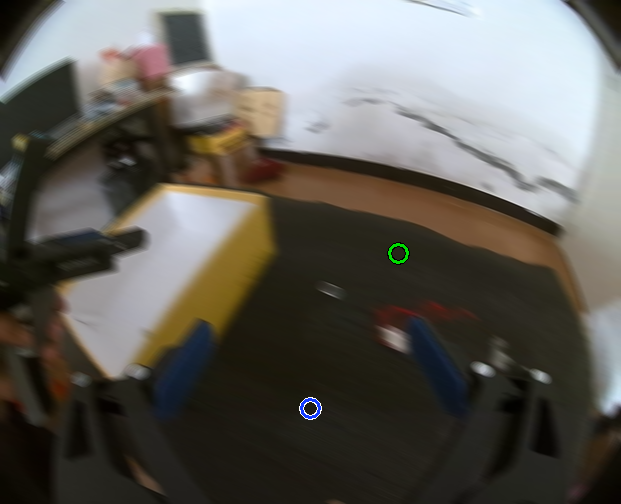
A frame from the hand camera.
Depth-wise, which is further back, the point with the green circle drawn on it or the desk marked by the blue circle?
The point with the green circle drawn on it sits farther back.

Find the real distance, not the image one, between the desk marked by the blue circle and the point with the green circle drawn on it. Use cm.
Close to 28.5 centimeters.

